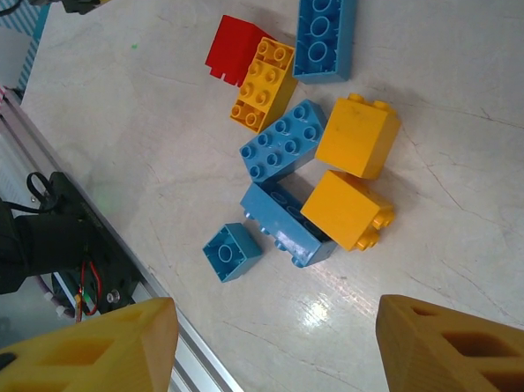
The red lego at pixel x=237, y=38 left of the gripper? yep
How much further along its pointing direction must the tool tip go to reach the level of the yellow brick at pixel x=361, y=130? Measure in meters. 0.119 m
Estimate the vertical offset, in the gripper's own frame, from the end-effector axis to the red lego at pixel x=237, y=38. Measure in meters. 0.058 m up
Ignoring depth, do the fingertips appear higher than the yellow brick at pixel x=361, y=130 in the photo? nope
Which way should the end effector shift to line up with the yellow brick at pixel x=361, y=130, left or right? right
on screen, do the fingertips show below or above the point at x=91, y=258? below
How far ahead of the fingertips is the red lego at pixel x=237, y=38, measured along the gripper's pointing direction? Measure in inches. 7.7 in
